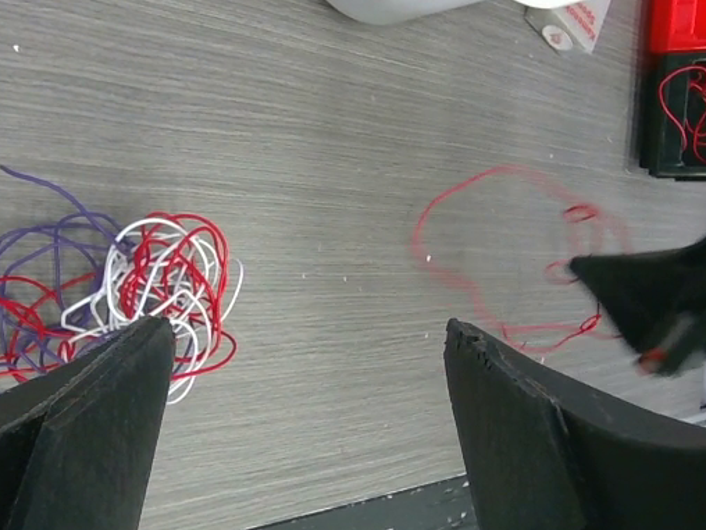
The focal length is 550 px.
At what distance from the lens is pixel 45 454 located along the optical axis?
0.075m

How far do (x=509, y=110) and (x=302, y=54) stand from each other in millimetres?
205

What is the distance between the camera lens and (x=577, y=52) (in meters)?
0.517

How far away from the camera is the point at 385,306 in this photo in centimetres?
41.5

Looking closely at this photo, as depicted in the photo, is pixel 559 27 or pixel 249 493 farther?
pixel 559 27

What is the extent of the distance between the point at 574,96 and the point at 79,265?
455mm

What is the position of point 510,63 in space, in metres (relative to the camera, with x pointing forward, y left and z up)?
(0.467, -0.133, 0.171)

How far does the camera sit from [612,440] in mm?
69

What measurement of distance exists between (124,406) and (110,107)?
9.06 inches

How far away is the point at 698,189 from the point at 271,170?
578 mm

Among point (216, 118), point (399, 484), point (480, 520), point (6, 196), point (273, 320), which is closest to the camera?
point (480, 520)

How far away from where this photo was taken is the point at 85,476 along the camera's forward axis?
89 mm

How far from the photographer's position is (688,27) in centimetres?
54.5

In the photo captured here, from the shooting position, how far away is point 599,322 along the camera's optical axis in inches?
23.09

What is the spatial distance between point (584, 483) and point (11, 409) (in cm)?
8.4

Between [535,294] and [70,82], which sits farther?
[535,294]

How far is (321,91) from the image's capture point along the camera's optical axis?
0.364m

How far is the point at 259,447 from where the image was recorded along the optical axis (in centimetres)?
36.4

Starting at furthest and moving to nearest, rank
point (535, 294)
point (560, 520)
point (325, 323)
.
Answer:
1. point (535, 294)
2. point (325, 323)
3. point (560, 520)

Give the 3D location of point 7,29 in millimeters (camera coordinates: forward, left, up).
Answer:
(256, 171, 116)

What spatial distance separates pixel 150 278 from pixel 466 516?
15.07 inches

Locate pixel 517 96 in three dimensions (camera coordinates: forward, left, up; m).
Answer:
(0.476, -0.141, 0.145)

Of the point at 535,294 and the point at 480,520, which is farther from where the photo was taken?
the point at 535,294
